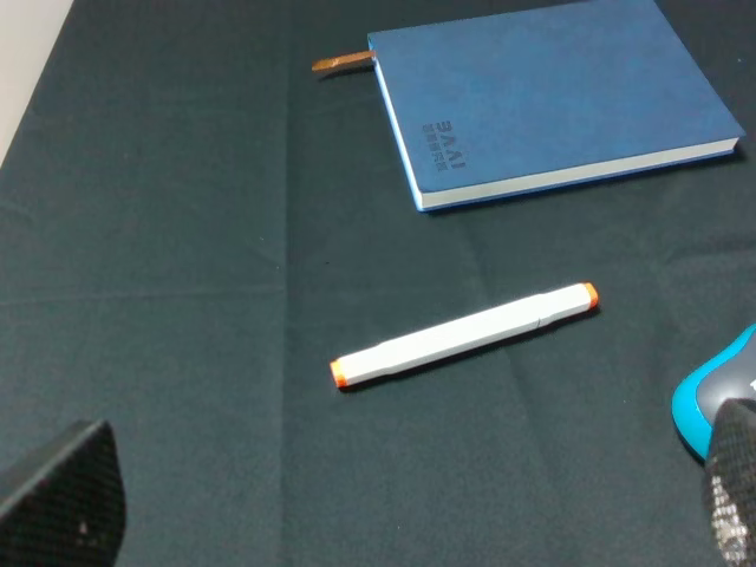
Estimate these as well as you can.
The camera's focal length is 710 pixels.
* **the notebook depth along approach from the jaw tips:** 15 in
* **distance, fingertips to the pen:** 10 in
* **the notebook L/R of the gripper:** right
